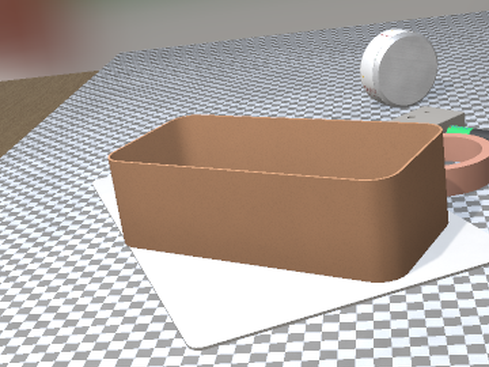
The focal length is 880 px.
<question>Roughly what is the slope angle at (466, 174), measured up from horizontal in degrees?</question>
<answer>89</answer>
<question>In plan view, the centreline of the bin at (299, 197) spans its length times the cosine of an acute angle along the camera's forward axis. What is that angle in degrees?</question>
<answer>56</answer>
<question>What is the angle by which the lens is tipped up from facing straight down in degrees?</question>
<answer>70</answer>
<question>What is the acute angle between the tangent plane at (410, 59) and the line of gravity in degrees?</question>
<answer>0</answer>
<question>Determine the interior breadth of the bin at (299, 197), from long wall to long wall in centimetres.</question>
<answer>11.8</answer>
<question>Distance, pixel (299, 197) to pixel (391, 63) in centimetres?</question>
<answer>39.0</answer>
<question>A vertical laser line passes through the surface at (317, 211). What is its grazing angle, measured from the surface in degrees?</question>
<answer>0</answer>
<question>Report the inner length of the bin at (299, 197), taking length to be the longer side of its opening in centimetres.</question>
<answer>24.6</answer>
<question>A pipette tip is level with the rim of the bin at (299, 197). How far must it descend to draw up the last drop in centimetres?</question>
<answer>7.4</answer>
